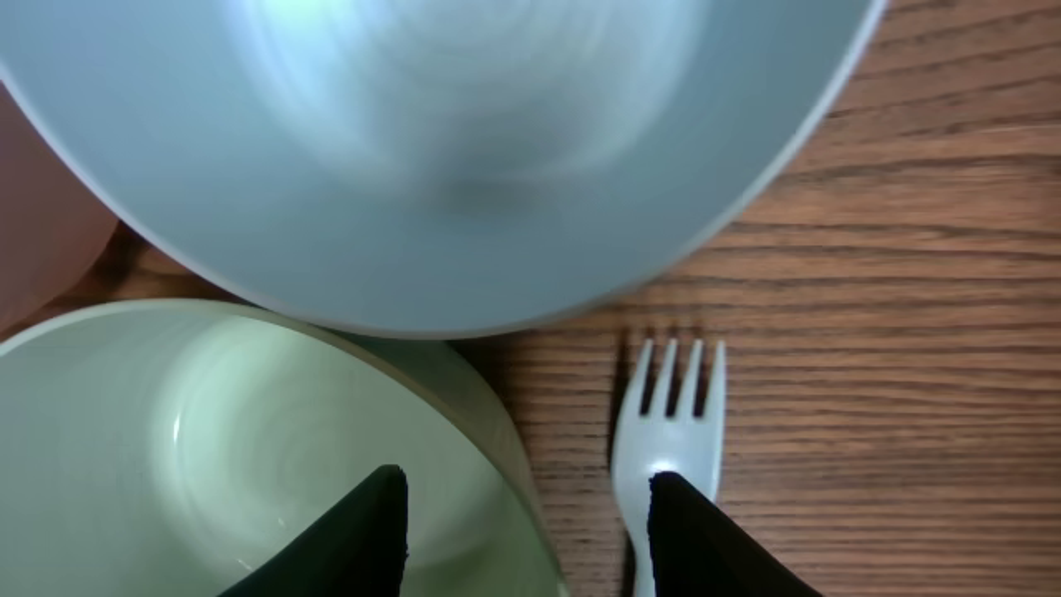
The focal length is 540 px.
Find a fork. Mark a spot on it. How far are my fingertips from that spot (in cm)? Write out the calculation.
Where the fingertips would meet: at (526, 491), depth ~ 9.5 cm
Fork: at (665, 441), depth ~ 12.3 cm
Forward = object depth - fingertip depth = 12.3 - 9.5 = 2.8 cm
Right of the fingertips ~ 3.1 cm
Down from the fingertips ~ -0.1 cm
Total distance = sqrt(forward**2 + right**2 + down**2) = sqrt(2.8**2 + 3.1**2 + (-0.1)**2) = 4.2 cm
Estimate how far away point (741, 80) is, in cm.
8.5
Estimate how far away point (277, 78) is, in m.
0.111
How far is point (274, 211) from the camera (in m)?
0.094
